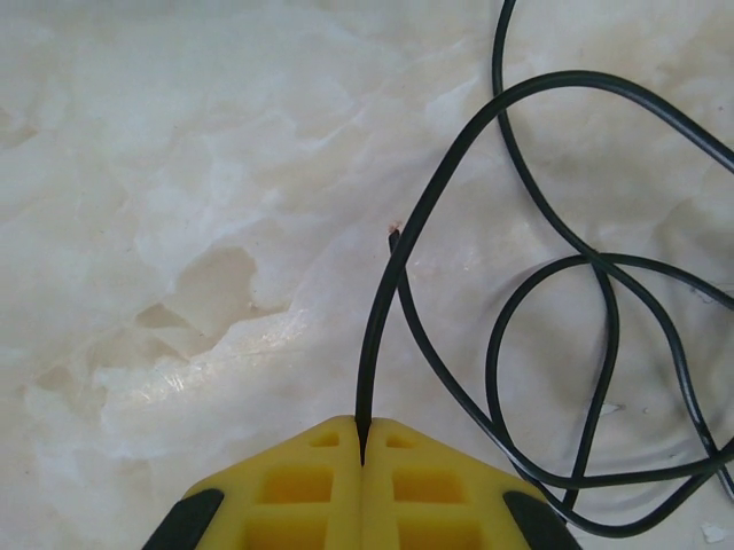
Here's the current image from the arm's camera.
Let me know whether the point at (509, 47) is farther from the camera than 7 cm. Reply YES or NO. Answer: YES.
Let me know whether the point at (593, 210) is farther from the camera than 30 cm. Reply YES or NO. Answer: NO.
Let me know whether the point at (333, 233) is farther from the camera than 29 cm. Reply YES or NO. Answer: NO.
